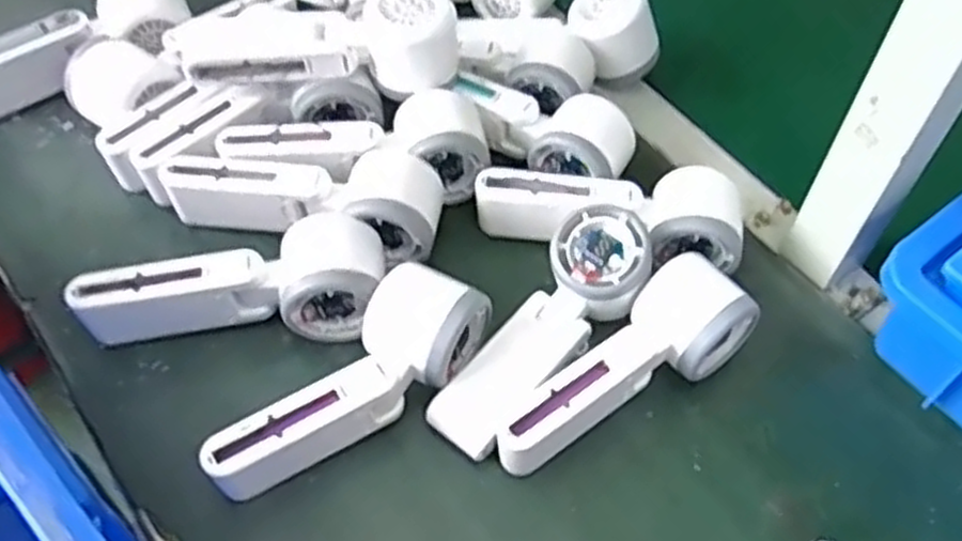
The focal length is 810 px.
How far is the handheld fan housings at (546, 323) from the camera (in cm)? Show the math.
Opposite edges: (635, 214), (461, 452)
Physical size ≈ 16.7 cm
Apparent size = √((635 - 461)² + (452 - 214)²) = 295 px
Distance = focal length · physical size / apparent size = 810 · 16.7 / 295 = 45.9 cm
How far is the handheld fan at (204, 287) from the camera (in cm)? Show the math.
Opposite edges: (66, 283), (381, 279)
Physical size ≈ 18.3 cm
Apparent size = √((381 - 66)² + (283 - 279)²) = 315 px
Distance = focal length · physical size / apparent size = 810 · 18.3 / 315 = 47.1 cm
